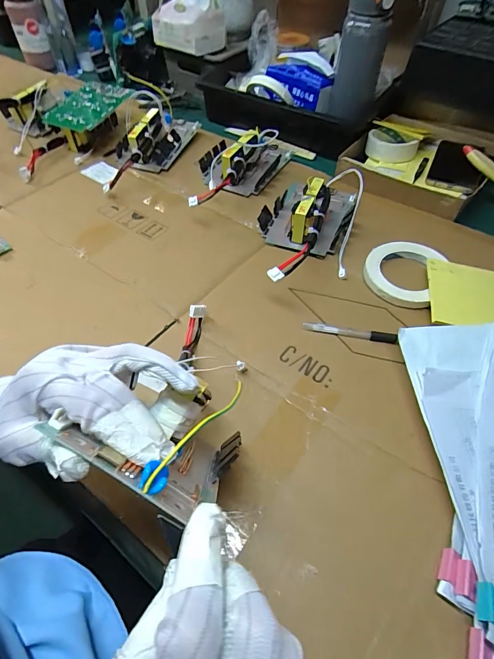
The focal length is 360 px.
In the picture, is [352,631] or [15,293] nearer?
[352,631]

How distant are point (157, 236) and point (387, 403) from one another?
0.401 metres

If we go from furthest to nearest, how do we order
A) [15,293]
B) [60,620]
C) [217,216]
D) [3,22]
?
[3,22] > [217,216] > [15,293] > [60,620]

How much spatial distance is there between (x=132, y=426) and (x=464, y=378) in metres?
0.341

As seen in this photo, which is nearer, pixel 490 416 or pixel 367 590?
pixel 367 590

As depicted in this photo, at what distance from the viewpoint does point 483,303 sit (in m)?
0.466

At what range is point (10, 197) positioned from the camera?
629mm

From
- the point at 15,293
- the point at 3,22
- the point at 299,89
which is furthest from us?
the point at 3,22

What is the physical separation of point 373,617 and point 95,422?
25.9cm

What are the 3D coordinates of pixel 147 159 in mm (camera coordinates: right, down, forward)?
(-188, -316, 692)

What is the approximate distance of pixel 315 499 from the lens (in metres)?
0.320

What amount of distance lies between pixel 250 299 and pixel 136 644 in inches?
14.96

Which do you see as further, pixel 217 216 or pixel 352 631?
pixel 217 216

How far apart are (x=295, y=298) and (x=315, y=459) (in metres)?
0.216

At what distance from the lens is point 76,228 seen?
1.877 ft

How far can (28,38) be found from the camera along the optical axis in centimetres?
100.2

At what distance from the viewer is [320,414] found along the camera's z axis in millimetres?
377

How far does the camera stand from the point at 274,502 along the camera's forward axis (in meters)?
0.317

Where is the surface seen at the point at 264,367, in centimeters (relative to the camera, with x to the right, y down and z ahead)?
(2.0, 4.5, 41.0)

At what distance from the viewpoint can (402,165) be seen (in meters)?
0.671

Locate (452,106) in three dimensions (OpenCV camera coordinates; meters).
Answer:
(0.373, -0.404, 0.693)

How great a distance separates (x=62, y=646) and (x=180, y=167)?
0.701 meters

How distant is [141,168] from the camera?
26.85 inches
